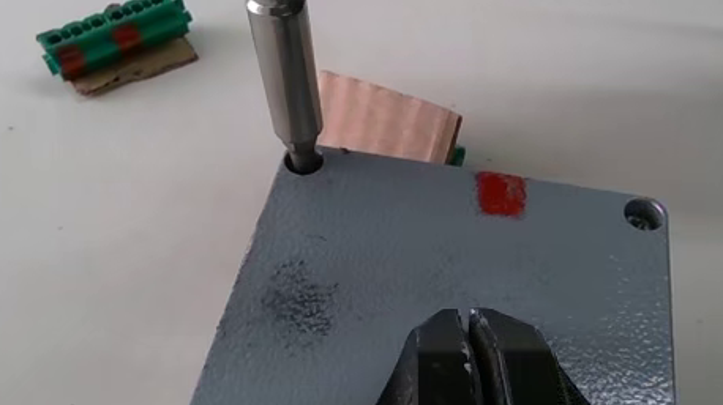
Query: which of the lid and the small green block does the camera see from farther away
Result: small green block
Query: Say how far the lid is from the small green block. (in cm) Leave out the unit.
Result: 16.5
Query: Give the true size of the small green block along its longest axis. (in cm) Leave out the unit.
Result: 4.9
